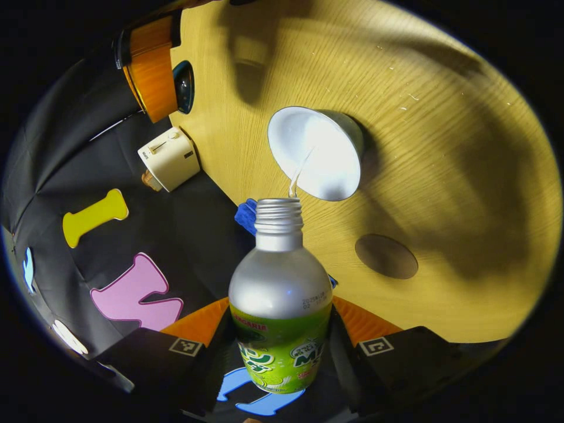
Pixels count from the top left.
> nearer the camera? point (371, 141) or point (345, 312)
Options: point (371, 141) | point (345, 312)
point (345, 312)
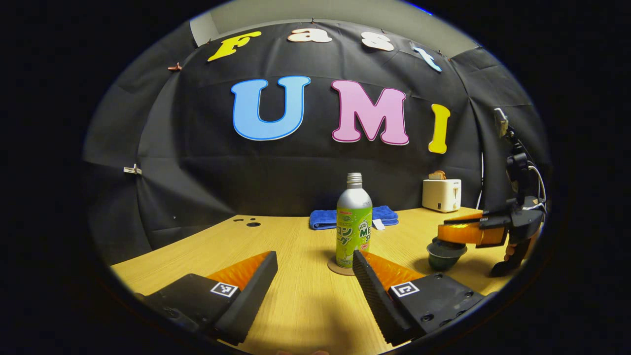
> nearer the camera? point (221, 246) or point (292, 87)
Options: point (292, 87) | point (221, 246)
point (221, 246)
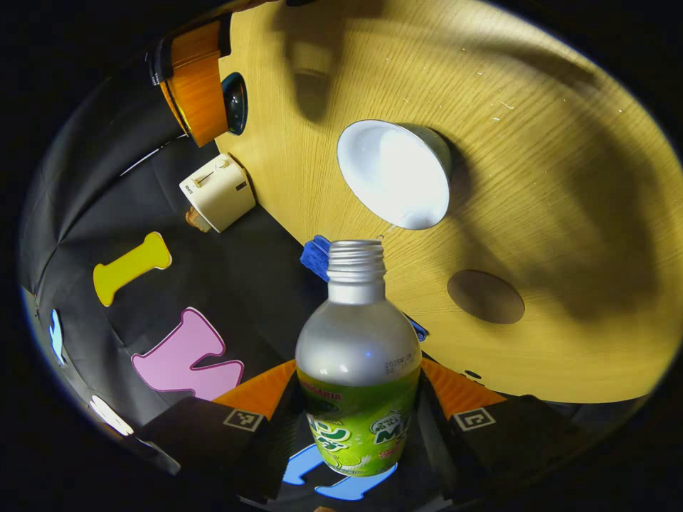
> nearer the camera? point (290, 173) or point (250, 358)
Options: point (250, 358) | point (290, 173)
point (290, 173)
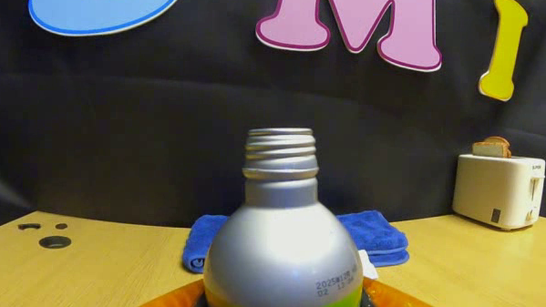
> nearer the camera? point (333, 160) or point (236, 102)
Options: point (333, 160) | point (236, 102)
point (236, 102)
